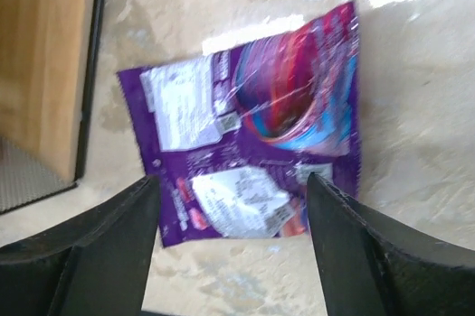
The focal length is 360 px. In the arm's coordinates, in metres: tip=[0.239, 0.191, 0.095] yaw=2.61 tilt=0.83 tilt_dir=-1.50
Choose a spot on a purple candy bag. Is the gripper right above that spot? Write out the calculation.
Purple candy bag: at (234, 125)
Spot straight below the gripper: (281, 156)
Gap right in the picture ≈ -0.030 m
Gap up in the picture ≈ 0.014 m
Picture right, in the arm's axes = (cos(yaw), sin(yaw)) = (cos(2.61), sin(2.61)) = (-0.862, 0.507)
Picture up, in the arm's axes = (-sin(yaw), cos(yaw)) = (-0.507, -0.862)
Move = gap right × picture right + gap up × picture up = -0.030 × (-0.862, 0.507) + 0.014 × (-0.507, -0.862) = (0.019, -0.027) m
Goal = tip + move = (0.239, 0.191) + (0.019, -0.027) = (0.258, 0.164) m
Distance to move = √(0.019² + (-0.027)²) = 0.033 m
Lined up (within 0.02 m)? 0.033 ≥ 0.02, so no
